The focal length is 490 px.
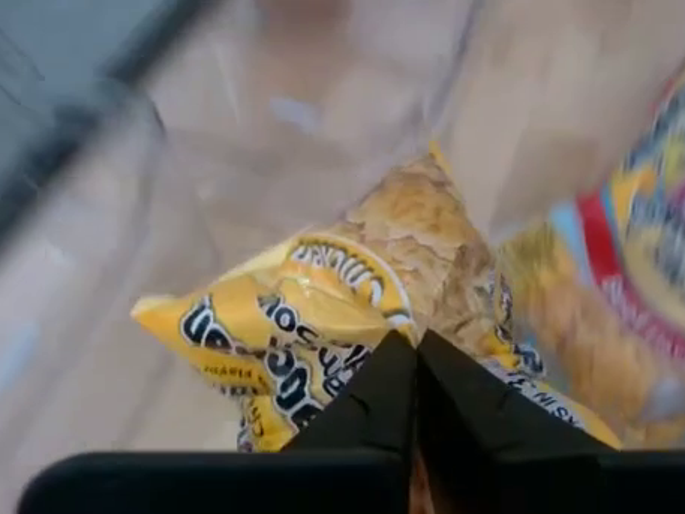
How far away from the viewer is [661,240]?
228 millimetres

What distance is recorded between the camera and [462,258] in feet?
0.413

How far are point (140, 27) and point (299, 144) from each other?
6.99 inches

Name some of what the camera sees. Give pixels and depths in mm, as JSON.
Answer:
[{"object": "packet", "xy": [327, 307], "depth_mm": 114}]

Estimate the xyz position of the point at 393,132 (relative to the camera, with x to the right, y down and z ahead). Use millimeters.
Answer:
(36, -88, 343)

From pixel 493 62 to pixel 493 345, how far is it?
12.14 inches

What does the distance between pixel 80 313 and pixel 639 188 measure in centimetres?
32.4

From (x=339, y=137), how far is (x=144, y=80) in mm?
177

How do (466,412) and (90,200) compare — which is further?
(90,200)

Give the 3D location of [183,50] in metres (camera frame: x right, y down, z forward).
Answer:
(-0.134, -0.174, 0.413)

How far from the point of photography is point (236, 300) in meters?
0.121

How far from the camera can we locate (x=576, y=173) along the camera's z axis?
12.08 inches

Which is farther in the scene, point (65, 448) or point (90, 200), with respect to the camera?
point (90, 200)

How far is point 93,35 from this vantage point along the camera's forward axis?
387 millimetres

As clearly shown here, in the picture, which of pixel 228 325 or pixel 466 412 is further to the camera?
pixel 228 325

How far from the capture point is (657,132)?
28.0 cm

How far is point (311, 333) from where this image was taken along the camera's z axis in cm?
11.2

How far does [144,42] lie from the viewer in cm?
39.9
